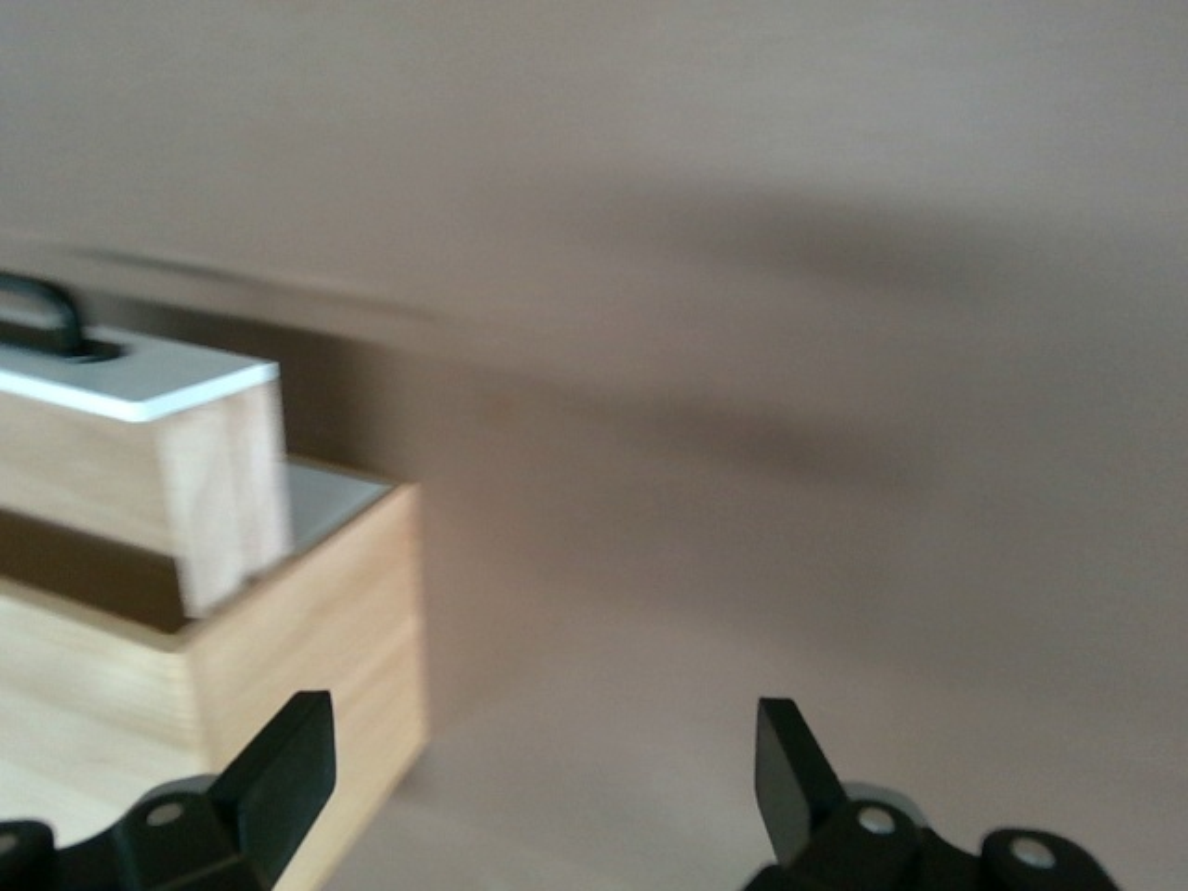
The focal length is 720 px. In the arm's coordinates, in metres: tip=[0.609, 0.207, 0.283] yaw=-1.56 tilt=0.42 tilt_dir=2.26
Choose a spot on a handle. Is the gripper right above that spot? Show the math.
Handle: pixel (64, 342)
Where the gripper would land: (734, 379)
Error right in the picture ≈ -0.306 m
Error up in the picture ≈ 0.040 m
Picture right, in the arm's axes = (cos(yaw), sin(yaw)) = (cos(-1.56), sin(-1.56)) = (0.011, -1.000)
Picture up, in the arm's axes = (-sin(yaw), cos(yaw)) = (1.000, 0.011)
Move = error right * picture right + error up * picture up = -0.306 * (0.011, -1.000) + 0.040 * (1.000, 0.011) = (0.037, 0.306) m
New position = tip + move = (0.609, 0.207) + (0.037, 0.306) = (0.646, 0.513) m
Distance to move = sqrt(0.037^2 + 0.306^2) = 0.308 m
Lined up (within 0.02 m)? 0.308 >= 0.02, so no
